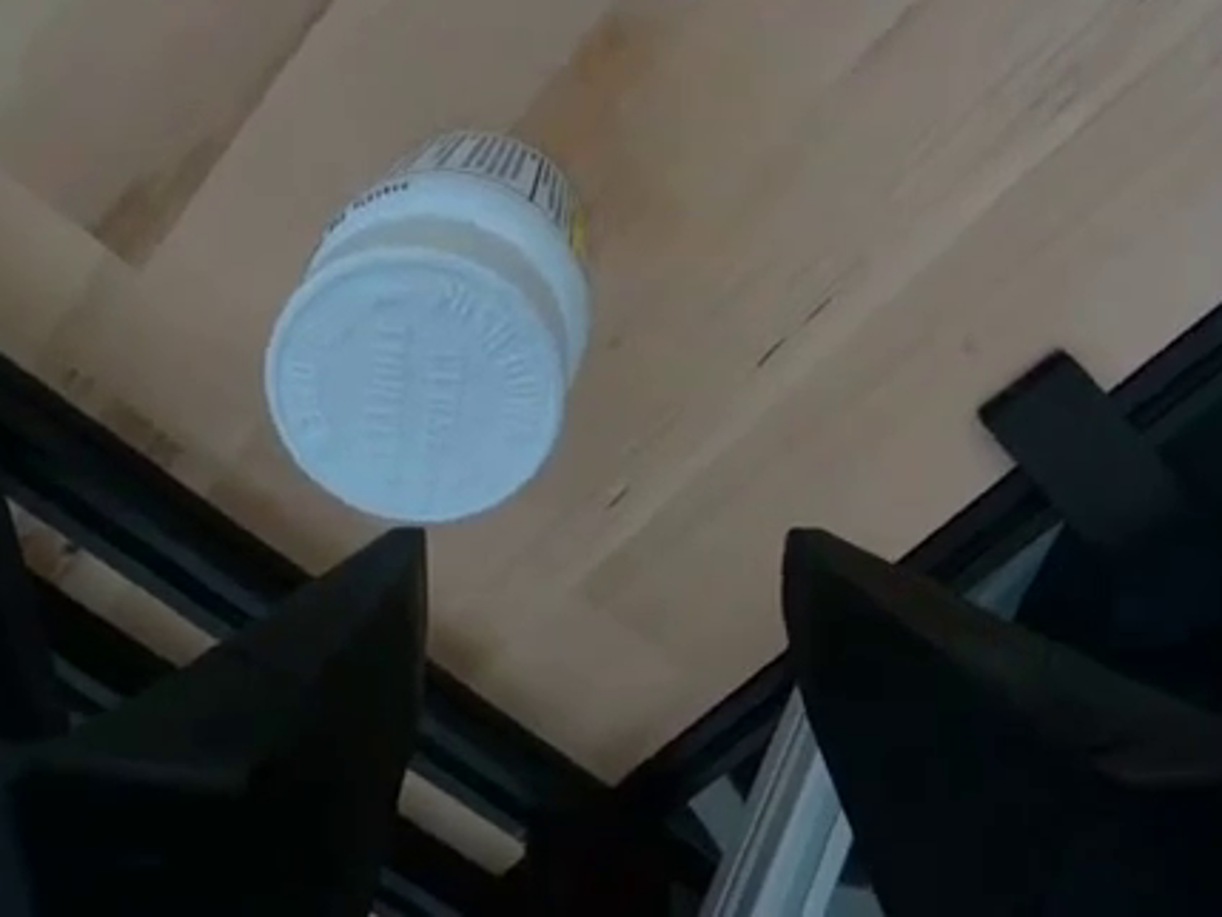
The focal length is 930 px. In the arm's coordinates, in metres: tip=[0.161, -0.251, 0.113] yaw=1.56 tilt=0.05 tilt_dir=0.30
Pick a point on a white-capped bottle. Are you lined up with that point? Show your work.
White-capped bottle: at (431, 360)
Spot straight below the gripper: (569, 290)
Error right in the image ≈ -0.025 m
Error up in the image ≈ 0.014 m (measured parallel to the ground, though from here the point appears below the landing spot)
Image right, in the arm's axes = (cos(yaw), sin(yaw)) = (cos(1.56), sin(1.56)) = (0.011, 1.000)
Image up, in the arm's axes = (-sin(yaw), cos(yaw)) = (-1.000, 0.011)
Move = error right * image right + error up * image up = -0.025 * (0.011, 1.000) + 0.014 * (-1.000, 0.011) = (-0.014, -0.025) m
Goal = tip + move = (0.161, -0.251) + (-0.014, -0.025) = (0.147, -0.276) m
Distance to move = sqrt((-0.014)^2 + (-0.025)^2) = 0.029 m
Lined up (within 0.02 m)? 0.029 >= 0.02, so no
